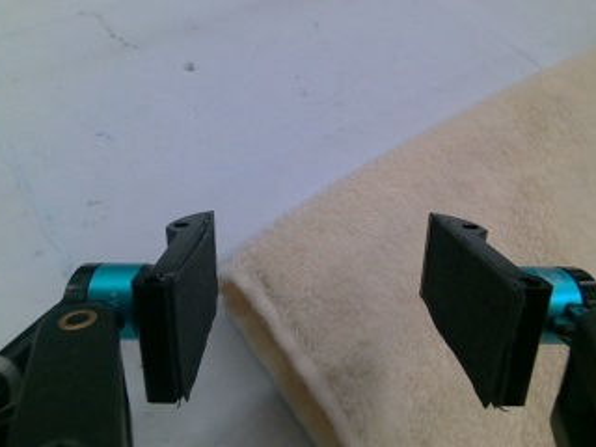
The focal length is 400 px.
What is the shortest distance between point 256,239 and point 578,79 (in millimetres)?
212

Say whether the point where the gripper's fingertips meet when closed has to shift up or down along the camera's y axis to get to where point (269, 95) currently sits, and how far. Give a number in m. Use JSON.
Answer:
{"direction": "up", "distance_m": 0.069}

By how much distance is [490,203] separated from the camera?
18.0 centimetres

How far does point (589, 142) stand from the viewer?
0.692ft

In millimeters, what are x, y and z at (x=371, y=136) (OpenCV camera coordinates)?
(35, -41, 194)

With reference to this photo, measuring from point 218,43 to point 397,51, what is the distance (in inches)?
4.07

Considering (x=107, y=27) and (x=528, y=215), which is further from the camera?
(x=107, y=27)

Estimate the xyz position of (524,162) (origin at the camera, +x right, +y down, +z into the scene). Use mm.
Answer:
(107, -29, 195)

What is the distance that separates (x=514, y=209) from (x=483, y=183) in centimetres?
1.7

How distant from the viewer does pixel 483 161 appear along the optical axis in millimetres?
190

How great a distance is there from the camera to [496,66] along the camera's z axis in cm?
24.9

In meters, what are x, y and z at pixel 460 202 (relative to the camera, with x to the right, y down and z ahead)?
(0.070, -0.009, 0.177)

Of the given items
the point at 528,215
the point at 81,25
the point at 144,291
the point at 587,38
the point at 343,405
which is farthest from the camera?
the point at 587,38

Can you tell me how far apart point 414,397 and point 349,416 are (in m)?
0.024

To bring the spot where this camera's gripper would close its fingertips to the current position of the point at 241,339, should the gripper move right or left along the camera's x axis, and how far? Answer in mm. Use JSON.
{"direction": "left", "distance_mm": 24}

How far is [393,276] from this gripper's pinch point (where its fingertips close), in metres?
0.047

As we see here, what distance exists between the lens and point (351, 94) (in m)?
0.208

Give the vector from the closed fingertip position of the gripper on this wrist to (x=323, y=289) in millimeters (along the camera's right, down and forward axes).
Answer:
(2, 15, 16)

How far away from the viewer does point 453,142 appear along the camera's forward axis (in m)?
0.193

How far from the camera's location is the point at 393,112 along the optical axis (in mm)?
206

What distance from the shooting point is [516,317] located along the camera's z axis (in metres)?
0.071

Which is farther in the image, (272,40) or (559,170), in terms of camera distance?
(272,40)

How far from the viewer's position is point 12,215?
0.141 m

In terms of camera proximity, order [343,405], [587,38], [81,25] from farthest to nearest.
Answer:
[587,38] > [81,25] > [343,405]

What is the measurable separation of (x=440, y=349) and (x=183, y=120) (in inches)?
5.52

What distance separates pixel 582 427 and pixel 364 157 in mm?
137
